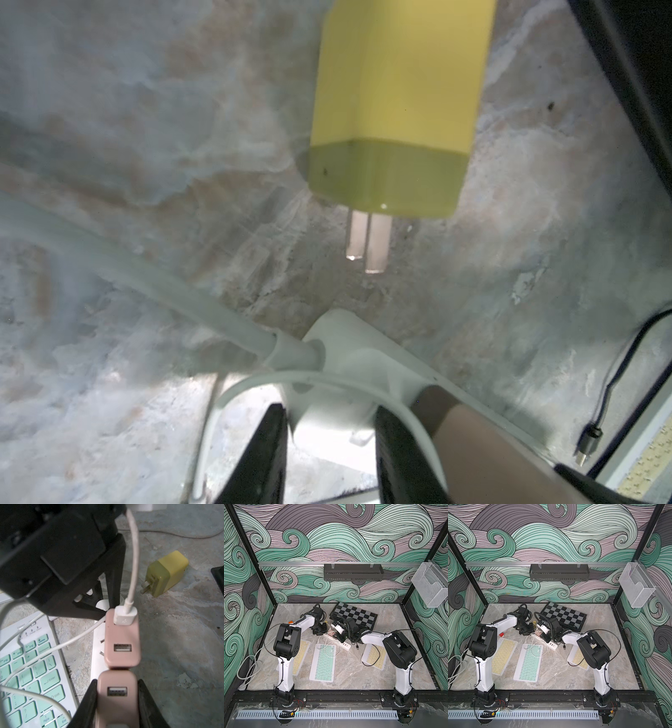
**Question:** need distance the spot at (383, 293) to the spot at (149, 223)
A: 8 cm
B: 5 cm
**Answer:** A

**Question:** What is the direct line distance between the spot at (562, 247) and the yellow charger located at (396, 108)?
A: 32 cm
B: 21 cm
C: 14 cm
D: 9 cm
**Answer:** C

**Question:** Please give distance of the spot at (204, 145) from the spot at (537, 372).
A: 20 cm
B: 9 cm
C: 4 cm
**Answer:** A

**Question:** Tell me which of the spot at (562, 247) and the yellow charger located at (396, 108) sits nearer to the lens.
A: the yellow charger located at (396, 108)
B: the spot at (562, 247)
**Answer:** A

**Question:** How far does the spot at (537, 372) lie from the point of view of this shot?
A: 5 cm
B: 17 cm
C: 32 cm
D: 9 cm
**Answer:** B

